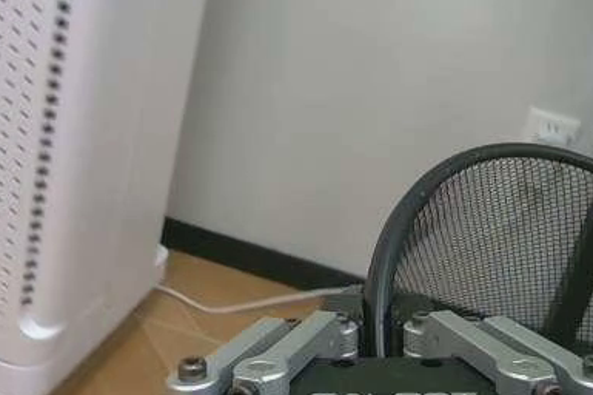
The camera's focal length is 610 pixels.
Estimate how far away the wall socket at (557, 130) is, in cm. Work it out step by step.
Real size ≈ 8.6 cm
Opposite edges: (525, 122), (577, 136)
Apparent size = √((577 − 525)² + (136 − 122)²) = 54 px
Depth = focal length × real size / apparent size = 610 × 8.6 / 54 = 97.1 cm
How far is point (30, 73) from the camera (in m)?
0.541
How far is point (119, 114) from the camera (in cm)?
62.9
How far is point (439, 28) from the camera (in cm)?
98.7
